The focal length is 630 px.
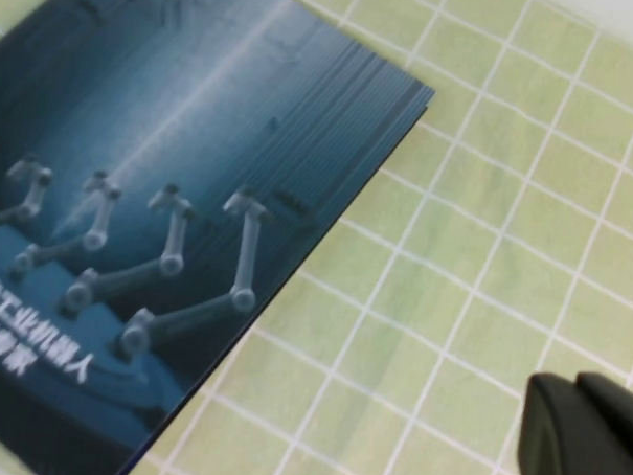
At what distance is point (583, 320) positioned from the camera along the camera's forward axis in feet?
1.17

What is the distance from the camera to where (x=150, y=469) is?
0.30m

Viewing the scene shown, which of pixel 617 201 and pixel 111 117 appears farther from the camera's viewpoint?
pixel 617 201

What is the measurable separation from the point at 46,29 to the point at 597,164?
33.4cm

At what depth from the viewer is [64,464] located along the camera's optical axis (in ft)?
0.96

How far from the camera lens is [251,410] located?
31.5cm

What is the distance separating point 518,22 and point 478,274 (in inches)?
6.98

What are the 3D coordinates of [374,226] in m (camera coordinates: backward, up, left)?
(-0.357, 0.006, -0.032)

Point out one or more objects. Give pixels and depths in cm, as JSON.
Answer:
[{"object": "book", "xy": [164, 195], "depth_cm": 34.3}]

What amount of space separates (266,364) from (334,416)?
0.04 m

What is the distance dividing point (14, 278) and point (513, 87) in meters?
0.31

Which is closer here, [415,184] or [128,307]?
[128,307]

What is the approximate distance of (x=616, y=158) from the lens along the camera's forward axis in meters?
0.40

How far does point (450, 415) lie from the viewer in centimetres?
32.8

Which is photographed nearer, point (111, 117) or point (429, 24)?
point (111, 117)

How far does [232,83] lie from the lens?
372 millimetres

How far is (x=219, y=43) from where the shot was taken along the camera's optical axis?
0.38 meters

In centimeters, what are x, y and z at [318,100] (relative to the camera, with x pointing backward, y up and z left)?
(-37.7, 8.1, -0.1)
